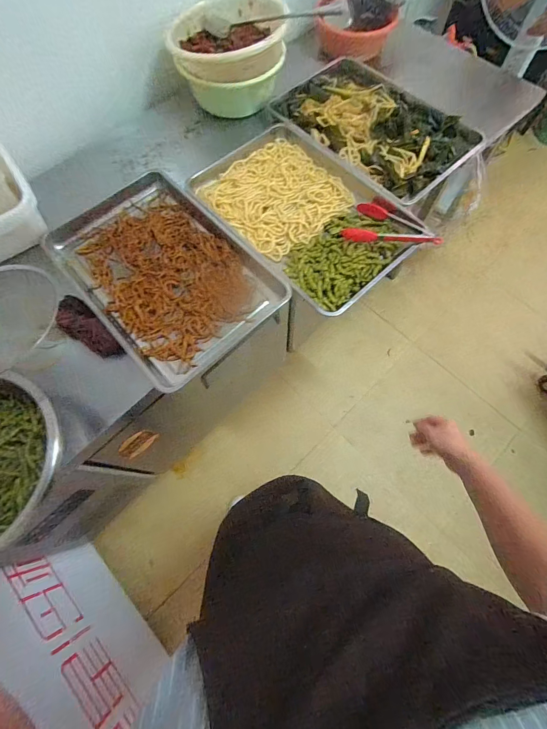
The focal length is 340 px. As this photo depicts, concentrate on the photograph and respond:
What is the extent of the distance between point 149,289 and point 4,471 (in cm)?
45.8

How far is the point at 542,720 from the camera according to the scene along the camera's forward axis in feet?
0.546

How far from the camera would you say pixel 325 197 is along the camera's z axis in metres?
0.882

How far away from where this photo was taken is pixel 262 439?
1401 millimetres

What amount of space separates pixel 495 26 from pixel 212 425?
1777mm

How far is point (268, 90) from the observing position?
93.5cm

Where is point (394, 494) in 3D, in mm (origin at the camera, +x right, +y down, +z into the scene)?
(452, 484, 1249)

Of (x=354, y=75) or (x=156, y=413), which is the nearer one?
(x=354, y=75)

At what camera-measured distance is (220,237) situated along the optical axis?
0.845 meters

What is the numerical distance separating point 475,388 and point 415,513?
563 mm

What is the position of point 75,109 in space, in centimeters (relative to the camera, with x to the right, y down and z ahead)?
(-48.9, -63.2, 82.9)

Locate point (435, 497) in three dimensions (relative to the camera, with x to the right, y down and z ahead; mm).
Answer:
(578, 476, 1197)

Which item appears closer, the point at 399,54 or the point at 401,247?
the point at 401,247

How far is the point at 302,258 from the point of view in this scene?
0.828 metres

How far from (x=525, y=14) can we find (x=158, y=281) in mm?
1473

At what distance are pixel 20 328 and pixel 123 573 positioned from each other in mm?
904

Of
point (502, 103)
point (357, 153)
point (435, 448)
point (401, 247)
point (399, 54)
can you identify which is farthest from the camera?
point (399, 54)

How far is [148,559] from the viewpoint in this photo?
116.9 cm

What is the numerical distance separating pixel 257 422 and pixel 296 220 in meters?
0.835

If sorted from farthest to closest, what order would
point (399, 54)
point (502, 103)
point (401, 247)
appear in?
point (399, 54)
point (502, 103)
point (401, 247)

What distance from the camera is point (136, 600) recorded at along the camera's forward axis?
44.45 inches

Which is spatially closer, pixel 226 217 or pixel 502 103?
pixel 226 217

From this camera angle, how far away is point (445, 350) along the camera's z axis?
4.885 ft
